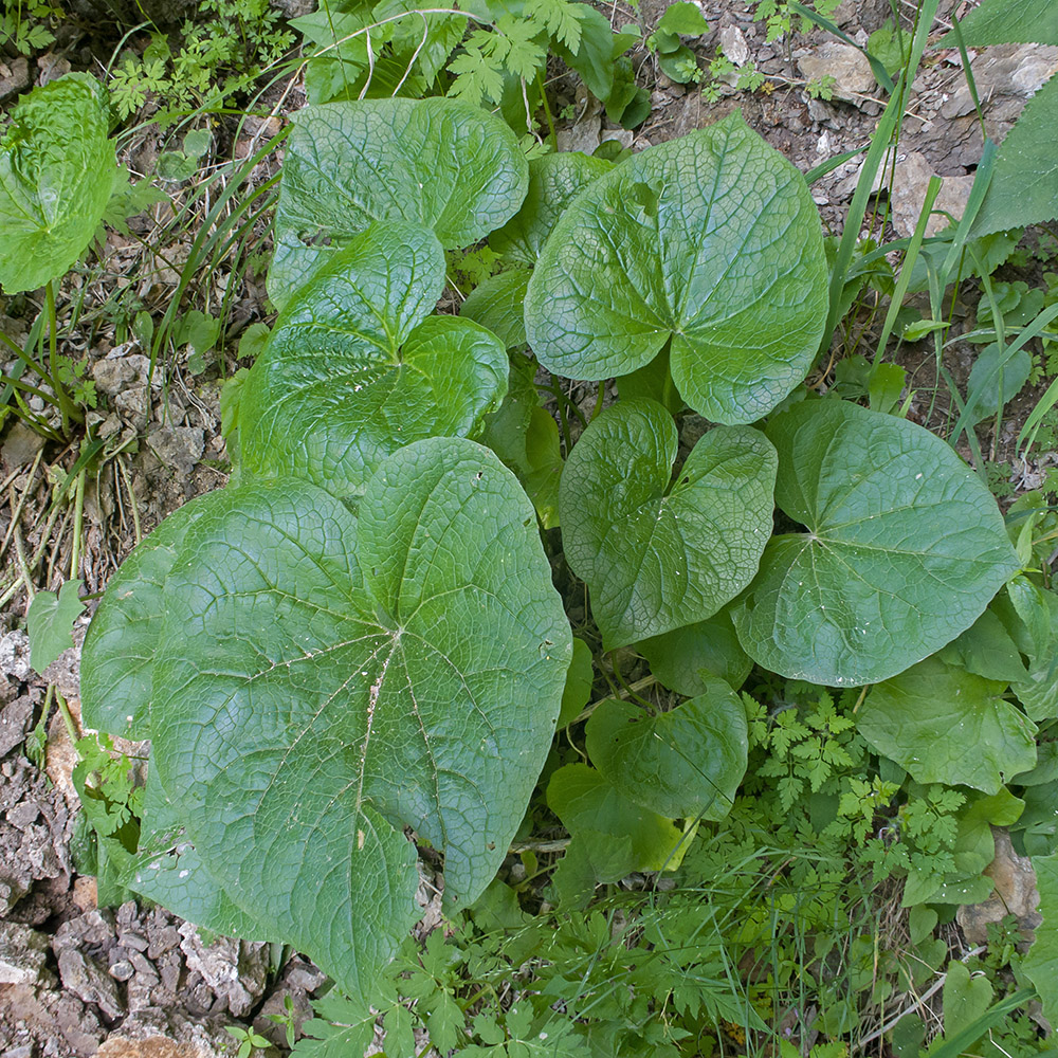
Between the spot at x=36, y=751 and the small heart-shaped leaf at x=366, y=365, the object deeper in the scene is the spot at x=36, y=751.
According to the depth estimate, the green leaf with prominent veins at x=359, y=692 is thirty-four centimetres from the camera.
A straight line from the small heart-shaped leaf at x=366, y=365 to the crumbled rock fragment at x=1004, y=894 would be thirty-four centimetres long.
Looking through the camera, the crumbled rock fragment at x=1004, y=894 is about forty centimetres away.
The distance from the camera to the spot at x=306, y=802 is thirty-two centimetres.
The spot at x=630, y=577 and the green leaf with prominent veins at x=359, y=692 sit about twelve centimetres from each other.
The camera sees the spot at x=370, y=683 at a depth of thirty-four centimetres.
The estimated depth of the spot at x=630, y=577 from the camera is thirty-eight centimetres.
